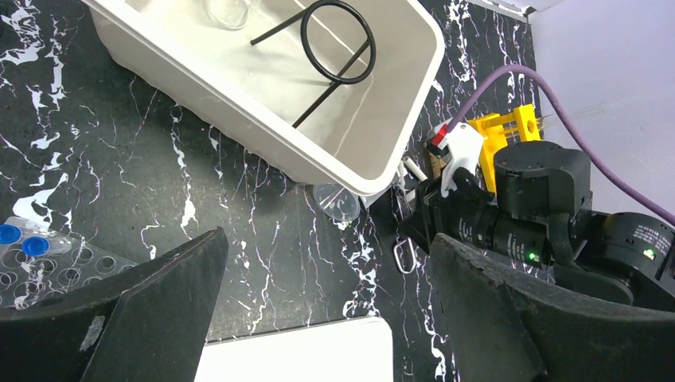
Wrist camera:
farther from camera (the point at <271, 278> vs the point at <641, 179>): The point at <641, 179>
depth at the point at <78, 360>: 6.3 centimeters
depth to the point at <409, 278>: 50.3 centimeters
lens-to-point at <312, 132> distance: 43.5 centimeters
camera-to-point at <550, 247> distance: 31.1 centimeters
